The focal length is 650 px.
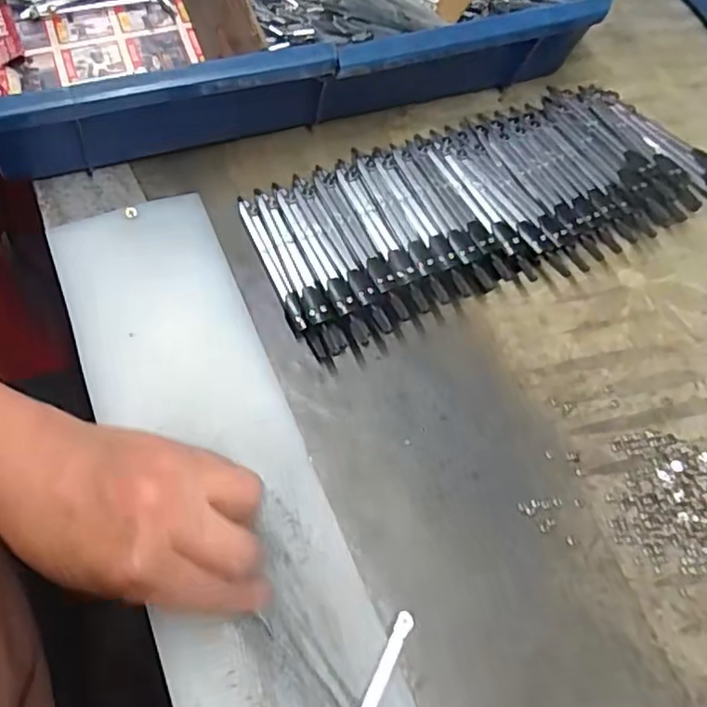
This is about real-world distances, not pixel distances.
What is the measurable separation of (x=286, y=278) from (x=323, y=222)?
43 mm

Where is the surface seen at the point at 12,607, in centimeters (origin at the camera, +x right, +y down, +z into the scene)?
(-17.5, 12.9, 32.8)

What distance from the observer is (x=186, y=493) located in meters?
0.252

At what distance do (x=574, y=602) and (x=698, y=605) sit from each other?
0.059 m

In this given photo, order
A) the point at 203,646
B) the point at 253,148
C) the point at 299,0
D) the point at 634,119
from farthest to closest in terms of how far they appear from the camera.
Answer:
the point at 634,119 > the point at 253,148 > the point at 299,0 > the point at 203,646

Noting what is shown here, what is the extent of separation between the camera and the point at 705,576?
13.86 inches

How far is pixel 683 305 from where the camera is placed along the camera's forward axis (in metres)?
0.413

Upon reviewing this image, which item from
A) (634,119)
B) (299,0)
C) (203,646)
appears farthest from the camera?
(634,119)

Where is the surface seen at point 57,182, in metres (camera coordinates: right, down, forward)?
(-0.183, -0.105, 0.367)

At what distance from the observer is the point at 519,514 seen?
34.7 centimetres

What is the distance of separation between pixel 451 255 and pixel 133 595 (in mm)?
242

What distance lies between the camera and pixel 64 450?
0.257 m

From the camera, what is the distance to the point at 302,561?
12.22 inches

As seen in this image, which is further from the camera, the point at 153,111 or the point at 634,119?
the point at 634,119

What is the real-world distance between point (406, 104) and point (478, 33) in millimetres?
75

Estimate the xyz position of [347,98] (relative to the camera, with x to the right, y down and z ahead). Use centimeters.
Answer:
(-0.4, -16.4, 39.9)

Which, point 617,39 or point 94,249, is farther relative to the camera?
point 617,39

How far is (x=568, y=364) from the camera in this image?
0.386 meters

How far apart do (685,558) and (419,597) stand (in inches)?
5.21

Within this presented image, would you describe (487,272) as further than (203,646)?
Yes

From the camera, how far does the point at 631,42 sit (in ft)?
1.637

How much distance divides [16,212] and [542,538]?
0.465 metres

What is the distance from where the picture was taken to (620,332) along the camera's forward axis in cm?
39.9
